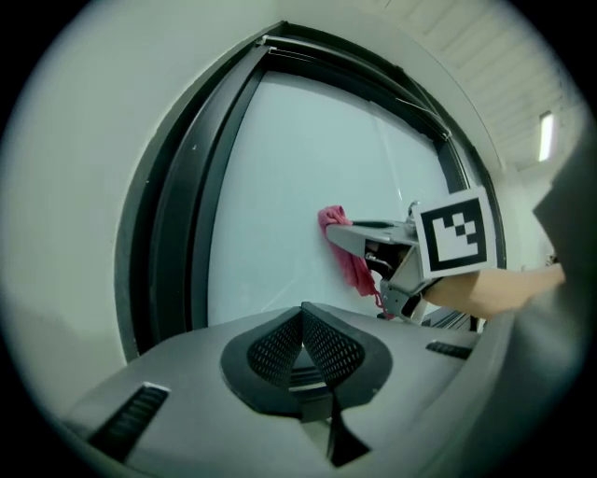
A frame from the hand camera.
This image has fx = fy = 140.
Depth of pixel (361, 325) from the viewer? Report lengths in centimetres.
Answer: 7.0 cm
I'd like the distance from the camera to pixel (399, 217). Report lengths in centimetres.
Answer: 30.6 cm
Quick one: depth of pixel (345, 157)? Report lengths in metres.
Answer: 0.289 m
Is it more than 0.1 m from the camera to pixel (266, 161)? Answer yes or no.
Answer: yes
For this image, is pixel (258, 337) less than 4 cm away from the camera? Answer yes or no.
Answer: no
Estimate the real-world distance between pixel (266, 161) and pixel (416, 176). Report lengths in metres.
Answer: 0.462 m
